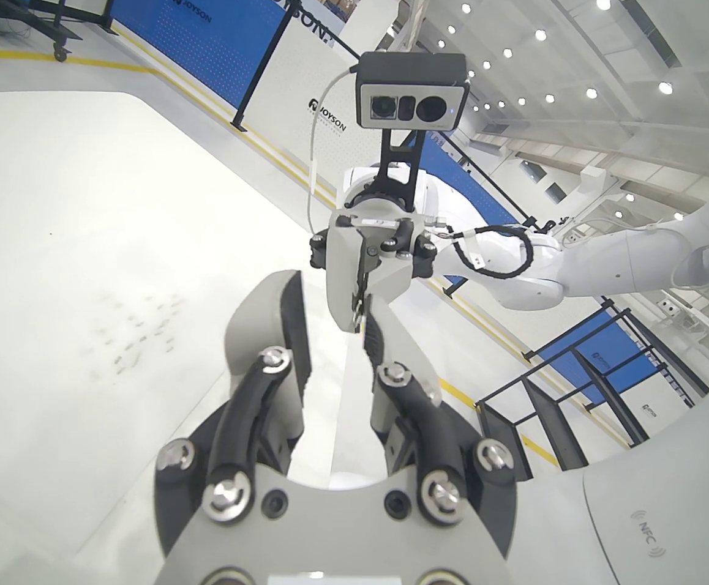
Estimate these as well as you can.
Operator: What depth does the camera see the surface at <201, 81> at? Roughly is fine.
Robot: 2.7 metres.
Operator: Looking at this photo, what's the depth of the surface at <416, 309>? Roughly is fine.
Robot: 2.8 metres.
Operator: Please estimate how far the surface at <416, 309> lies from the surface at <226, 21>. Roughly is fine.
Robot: 3.0 metres.
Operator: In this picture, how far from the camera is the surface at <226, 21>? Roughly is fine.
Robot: 2.4 metres.
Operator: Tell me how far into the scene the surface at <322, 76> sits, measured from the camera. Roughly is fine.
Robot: 2.6 metres.
